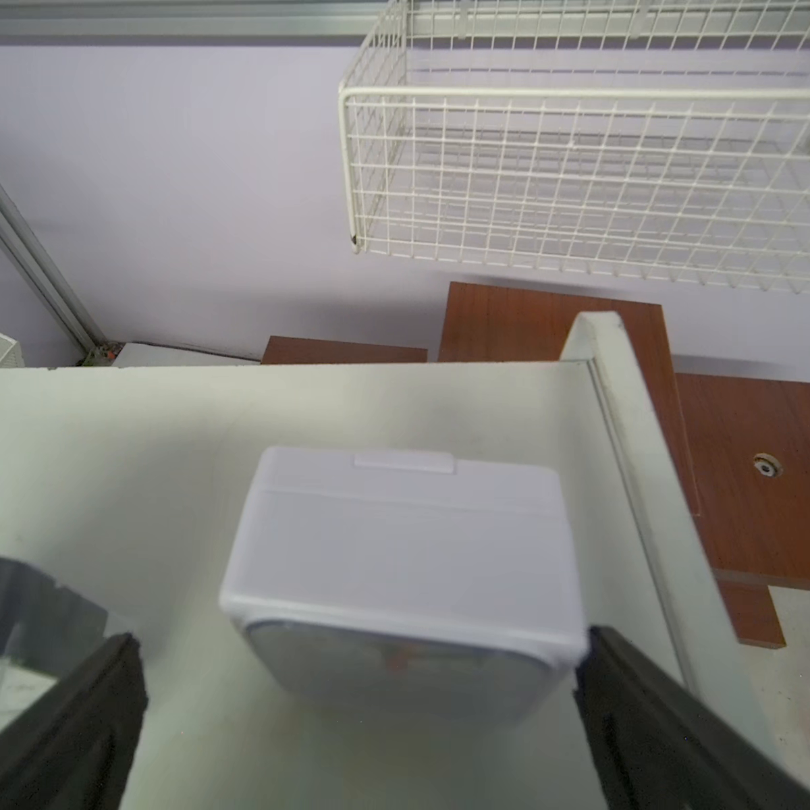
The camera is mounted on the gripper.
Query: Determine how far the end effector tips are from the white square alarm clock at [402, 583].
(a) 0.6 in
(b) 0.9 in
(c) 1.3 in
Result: c
